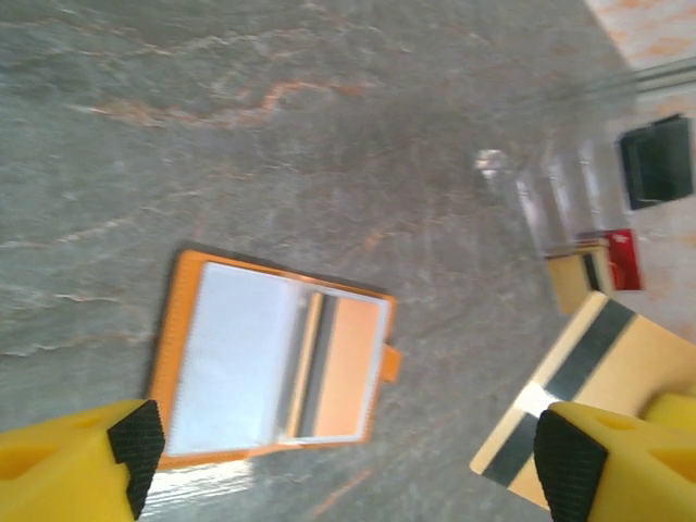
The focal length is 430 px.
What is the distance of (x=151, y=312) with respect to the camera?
0.663 ft

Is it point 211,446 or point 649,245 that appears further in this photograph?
point 649,245

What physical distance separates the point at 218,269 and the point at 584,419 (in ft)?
0.57

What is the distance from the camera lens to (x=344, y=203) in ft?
0.91

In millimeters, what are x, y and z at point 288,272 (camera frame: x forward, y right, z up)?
(246, -31, -6)

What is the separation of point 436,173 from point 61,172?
10.06 inches

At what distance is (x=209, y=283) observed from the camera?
8.30 inches

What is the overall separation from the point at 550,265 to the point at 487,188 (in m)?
0.15

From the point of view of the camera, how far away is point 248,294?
22.5 centimetres

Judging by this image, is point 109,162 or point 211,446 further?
point 211,446

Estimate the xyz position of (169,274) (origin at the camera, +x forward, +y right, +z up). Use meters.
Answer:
(0.207, -0.084, -0.006)

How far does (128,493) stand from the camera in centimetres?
8.3

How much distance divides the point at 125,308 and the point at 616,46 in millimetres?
714

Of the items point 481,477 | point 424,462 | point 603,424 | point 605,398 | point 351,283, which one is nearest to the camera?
point 603,424

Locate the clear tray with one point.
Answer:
(549, 185)

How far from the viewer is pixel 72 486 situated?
0.217 feet

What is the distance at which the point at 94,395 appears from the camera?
188 millimetres

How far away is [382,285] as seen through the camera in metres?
0.31

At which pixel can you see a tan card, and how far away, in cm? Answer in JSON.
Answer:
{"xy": [575, 277], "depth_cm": 48.4}
